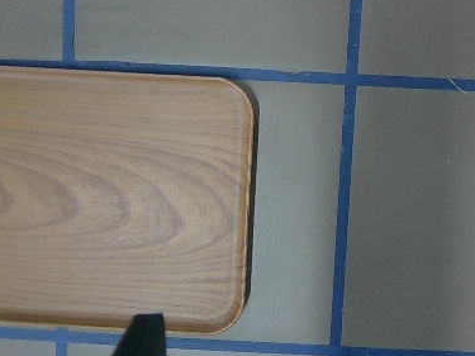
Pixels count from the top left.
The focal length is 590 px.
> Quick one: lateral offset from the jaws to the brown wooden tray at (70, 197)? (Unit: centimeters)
left by 21.1 cm
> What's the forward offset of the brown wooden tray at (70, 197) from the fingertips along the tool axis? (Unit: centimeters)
34.6 cm
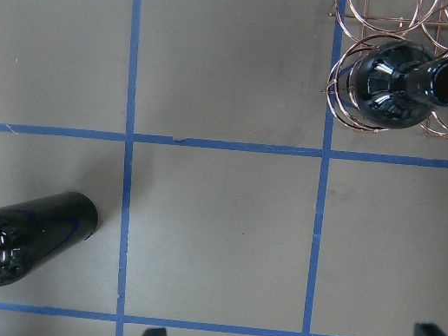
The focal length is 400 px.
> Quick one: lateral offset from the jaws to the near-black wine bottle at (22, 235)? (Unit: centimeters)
left by 22.8 cm
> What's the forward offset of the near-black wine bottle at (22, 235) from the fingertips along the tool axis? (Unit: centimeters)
20.8 cm
